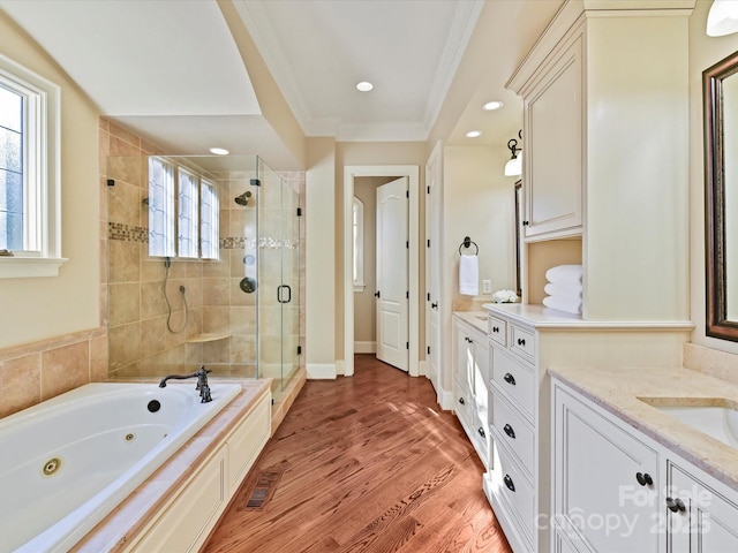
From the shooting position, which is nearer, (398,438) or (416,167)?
(398,438)

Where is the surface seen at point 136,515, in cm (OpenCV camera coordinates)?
(-69, 71, 94)

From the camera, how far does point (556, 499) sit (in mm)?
1132

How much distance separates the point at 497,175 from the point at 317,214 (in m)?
1.81

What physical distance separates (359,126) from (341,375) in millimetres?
2749

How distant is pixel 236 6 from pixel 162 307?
218 cm

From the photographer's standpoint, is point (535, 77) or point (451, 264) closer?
point (535, 77)

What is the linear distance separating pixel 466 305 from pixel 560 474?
5.42ft

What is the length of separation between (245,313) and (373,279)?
215 centimetres

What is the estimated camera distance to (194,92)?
6.24 ft

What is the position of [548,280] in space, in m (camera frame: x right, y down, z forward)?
(0.93, 0.02, 1.64)

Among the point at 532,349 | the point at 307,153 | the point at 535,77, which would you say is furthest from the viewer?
the point at 307,153

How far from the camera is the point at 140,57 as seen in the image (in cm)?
170

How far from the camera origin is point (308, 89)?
9.14ft

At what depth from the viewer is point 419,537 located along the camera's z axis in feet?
4.75

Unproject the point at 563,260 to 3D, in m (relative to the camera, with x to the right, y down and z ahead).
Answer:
(1.07, -0.09, 1.74)

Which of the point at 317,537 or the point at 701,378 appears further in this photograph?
the point at 317,537

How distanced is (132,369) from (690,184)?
3248 millimetres

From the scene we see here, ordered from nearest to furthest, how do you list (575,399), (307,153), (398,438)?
(575,399) < (398,438) < (307,153)

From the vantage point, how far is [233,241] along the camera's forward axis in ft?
9.20

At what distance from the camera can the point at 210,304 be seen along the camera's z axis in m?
2.99

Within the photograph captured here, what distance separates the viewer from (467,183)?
2.68 m

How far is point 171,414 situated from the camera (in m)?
1.74
